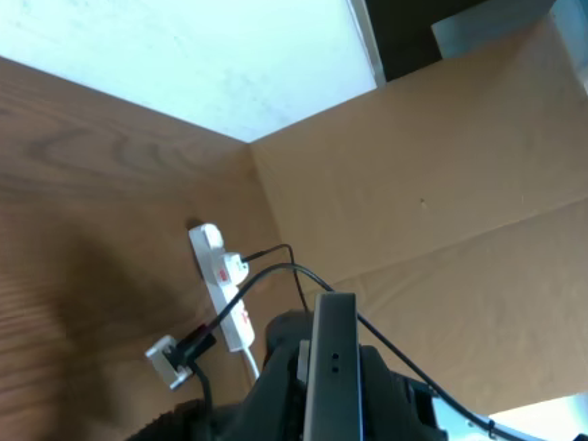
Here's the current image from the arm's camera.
How far from the camera would you say the spot at pixel (269, 196) is, in centimetres?
111.5
Of the spot at pixel (441, 30) and the spot at pixel (19, 124), which is a longer way from the camera?
spot at pixel (441, 30)
What's the camera's distance to the spot at pixel (60, 4), in centimetres?
42.9
